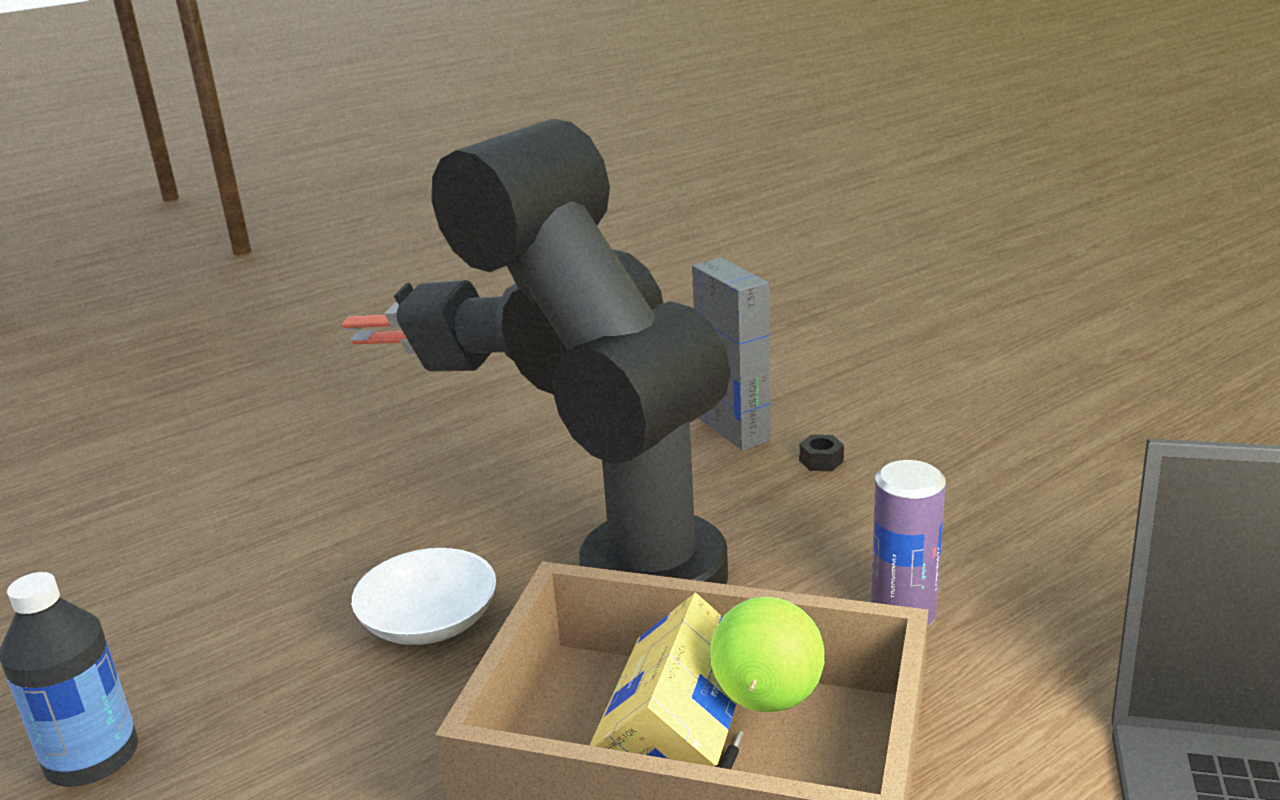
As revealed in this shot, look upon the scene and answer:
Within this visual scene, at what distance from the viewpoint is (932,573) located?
945mm

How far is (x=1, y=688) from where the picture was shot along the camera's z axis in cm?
97.4

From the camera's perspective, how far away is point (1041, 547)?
1.06 metres

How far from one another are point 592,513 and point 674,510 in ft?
0.61

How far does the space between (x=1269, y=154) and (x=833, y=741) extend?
1621mm

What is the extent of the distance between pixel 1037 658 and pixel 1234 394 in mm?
527

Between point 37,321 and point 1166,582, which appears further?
point 37,321

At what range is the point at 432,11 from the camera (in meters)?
3.86

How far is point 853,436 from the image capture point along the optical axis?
1257 millimetres

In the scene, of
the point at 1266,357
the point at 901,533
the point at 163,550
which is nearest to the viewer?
the point at 901,533

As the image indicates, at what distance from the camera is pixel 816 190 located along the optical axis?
1.99 m

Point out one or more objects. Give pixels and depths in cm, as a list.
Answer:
- can (908, 535): 92.3 cm
- bowl (424, 595): 104.5 cm

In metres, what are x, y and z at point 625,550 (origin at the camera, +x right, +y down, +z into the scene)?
(-0.012, 0.126, 1.003)

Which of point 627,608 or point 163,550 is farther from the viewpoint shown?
point 163,550

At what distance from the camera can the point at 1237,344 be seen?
139.5 cm

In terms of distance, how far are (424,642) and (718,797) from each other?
12.59 inches

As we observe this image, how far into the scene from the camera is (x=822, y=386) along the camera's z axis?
1.36m

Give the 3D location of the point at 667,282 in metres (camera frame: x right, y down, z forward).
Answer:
(0.038, -0.163, 1.670)
